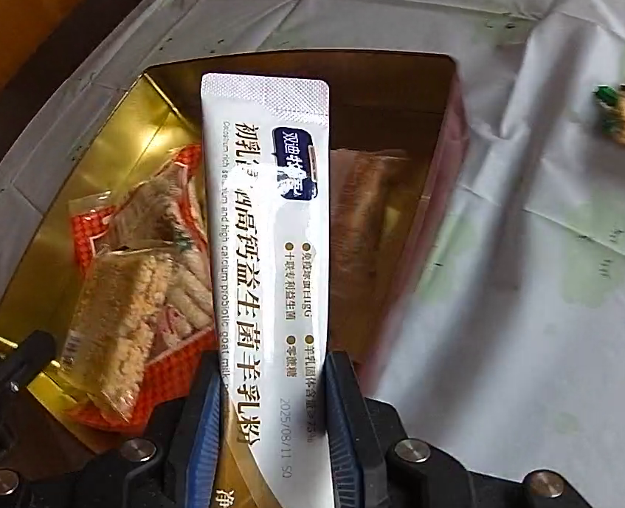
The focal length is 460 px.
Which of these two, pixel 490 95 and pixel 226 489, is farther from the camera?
pixel 490 95

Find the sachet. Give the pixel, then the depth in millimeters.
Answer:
(266, 289), 117 millimeters

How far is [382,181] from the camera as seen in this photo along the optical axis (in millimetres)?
240

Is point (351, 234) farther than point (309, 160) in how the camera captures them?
Yes

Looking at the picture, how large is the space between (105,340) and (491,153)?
259mm

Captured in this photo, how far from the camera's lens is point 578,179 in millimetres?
227

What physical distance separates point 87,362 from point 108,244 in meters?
0.11

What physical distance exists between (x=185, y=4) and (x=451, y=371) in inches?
20.53

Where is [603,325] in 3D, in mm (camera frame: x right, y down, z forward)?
(147, 36, 193)

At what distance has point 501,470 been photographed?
181 millimetres

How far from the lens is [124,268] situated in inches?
10.75

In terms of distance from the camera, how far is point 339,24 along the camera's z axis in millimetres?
361

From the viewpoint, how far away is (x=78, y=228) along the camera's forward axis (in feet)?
1.11

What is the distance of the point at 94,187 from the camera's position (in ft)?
1.13

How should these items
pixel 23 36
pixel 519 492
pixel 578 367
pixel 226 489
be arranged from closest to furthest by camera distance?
1. pixel 519 492
2. pixel 226 489
3. pixel 578 367
4. pixel 23 36

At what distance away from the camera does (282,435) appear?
0.11m

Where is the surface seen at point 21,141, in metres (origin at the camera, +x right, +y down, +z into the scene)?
(-0.395, -0.153, 0.513)

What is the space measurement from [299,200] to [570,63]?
9.56 inches
